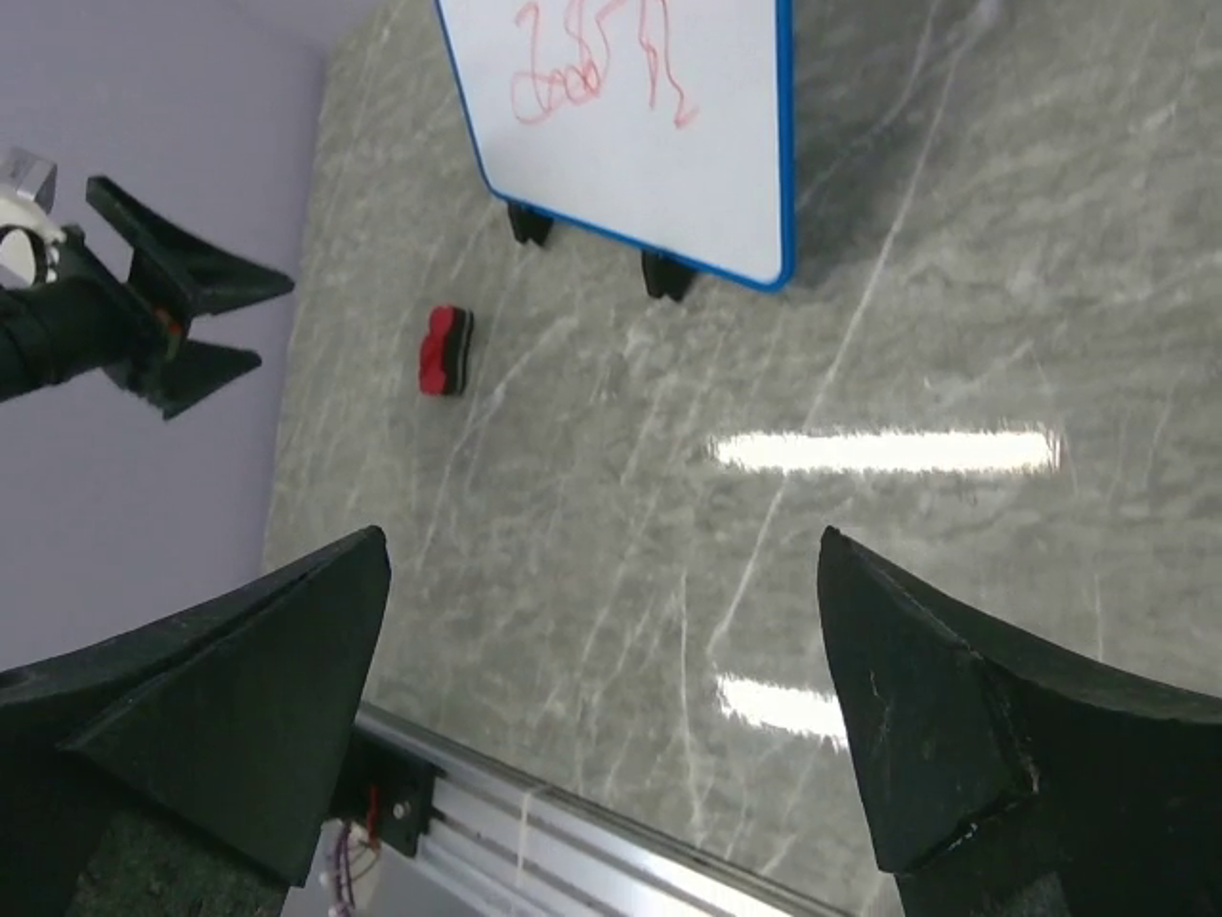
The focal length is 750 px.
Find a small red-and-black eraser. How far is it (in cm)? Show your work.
Location: (447, 342)
Edge pixels: (440, 394), (450, 306)
Apparent span = sqrt((450 - 440)**2 + (394 - 306)**2) = 89 px
True span ~ 7.0 cm
Depth = focal length * true span / apparent span = 750 * 7.0 / 89 = 59.0 cm
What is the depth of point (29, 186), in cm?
45.8
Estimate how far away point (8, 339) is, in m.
0.407
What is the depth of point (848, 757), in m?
0.356
